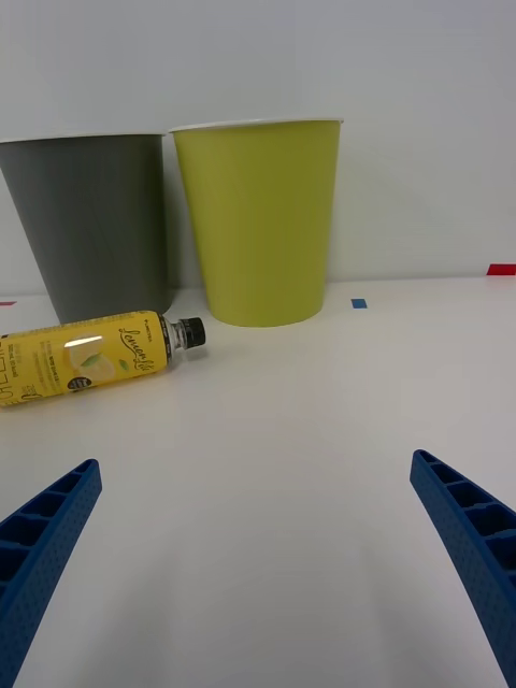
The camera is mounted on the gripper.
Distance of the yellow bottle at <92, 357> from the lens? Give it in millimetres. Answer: 383 millimetres
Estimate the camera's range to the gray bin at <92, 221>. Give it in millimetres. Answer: 478 millimetres
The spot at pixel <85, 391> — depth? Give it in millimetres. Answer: 408 millimetres
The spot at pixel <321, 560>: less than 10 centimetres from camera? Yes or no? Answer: no
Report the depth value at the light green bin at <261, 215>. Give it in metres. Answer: 0.457 metres
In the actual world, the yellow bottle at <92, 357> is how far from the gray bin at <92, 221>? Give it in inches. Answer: 7.2 inches
